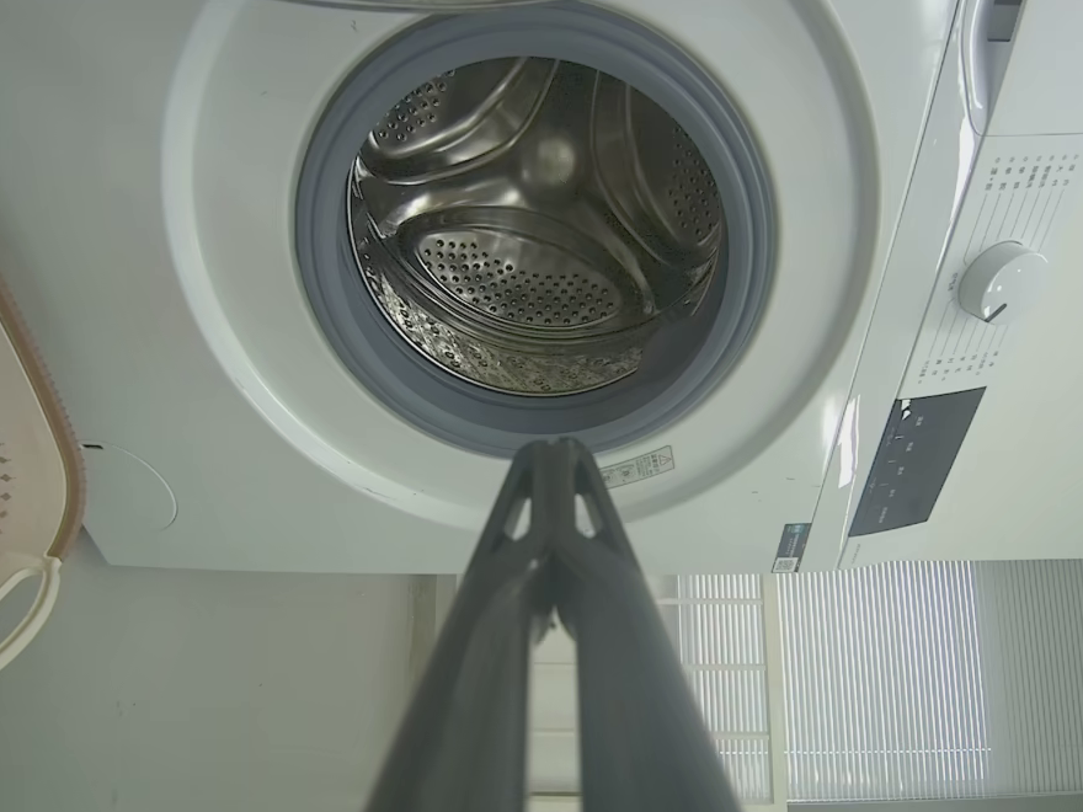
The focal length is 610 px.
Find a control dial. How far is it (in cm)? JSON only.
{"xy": [1002, 282], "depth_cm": 42.0}
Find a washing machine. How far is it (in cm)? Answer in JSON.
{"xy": [252, 241], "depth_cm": 42.7}
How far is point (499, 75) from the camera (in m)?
0.387
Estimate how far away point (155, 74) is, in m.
0.355
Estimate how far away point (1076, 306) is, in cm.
46.1
